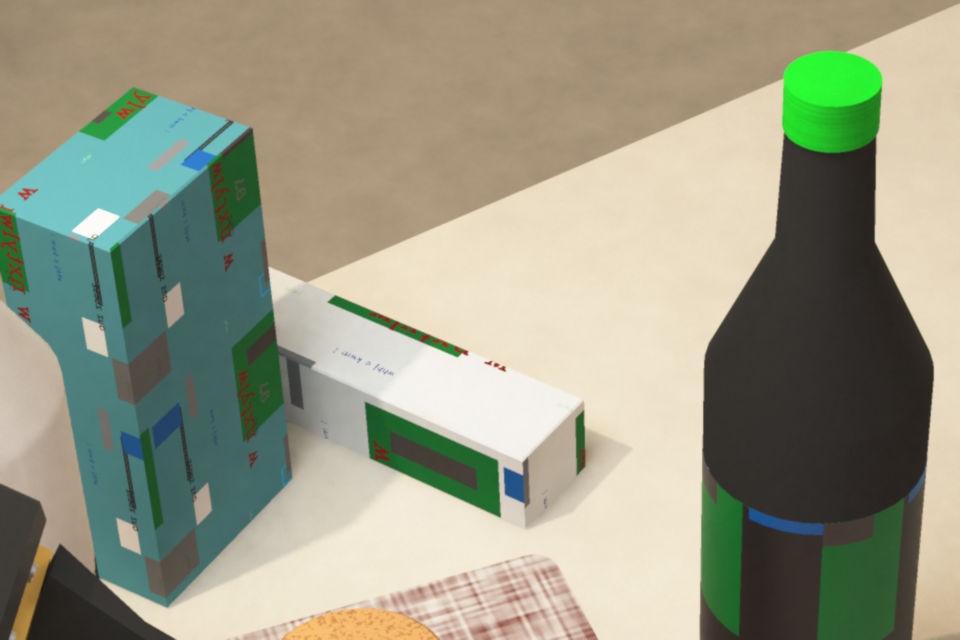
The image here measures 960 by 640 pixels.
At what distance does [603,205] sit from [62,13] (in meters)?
1.934

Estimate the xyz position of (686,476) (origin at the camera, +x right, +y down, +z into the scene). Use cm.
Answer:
(8.6, 6.5, 114.0)

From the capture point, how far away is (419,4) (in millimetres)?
3107

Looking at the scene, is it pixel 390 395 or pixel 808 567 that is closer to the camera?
pixel 808 567

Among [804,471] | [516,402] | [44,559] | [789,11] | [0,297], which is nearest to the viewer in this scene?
[44,559]

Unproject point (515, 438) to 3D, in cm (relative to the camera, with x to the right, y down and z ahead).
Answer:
(1.4, 4.8, 110.5)

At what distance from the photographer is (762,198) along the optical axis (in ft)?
4.221

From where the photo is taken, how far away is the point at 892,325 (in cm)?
87.6

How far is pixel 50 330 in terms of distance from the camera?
3.365 ft

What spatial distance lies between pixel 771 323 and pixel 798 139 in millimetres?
68

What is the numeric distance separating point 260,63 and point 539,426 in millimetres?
1963

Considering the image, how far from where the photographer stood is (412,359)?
1.146 metres

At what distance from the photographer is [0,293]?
2.727 metres

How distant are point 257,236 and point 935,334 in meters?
0.324

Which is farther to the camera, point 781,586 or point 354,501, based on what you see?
point 354,501

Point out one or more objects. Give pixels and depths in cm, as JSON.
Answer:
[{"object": "bottle", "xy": [817, 397], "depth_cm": 87.3}]

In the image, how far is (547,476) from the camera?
111.9 centimetres

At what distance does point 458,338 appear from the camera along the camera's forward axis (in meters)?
1.216
